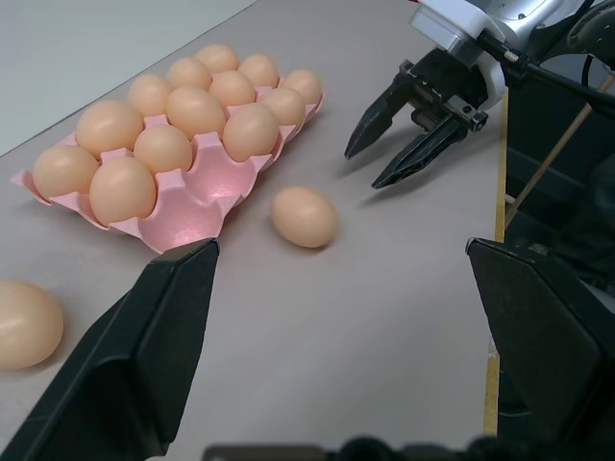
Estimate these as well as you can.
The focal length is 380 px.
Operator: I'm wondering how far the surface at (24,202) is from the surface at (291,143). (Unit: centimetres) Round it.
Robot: 21 centimetres.
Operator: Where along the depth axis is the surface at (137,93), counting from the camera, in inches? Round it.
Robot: 11 inches.
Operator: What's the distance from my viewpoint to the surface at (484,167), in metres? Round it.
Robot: 0.34 metres.
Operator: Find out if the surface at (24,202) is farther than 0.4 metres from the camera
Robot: No.
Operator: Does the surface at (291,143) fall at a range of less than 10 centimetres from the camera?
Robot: No.
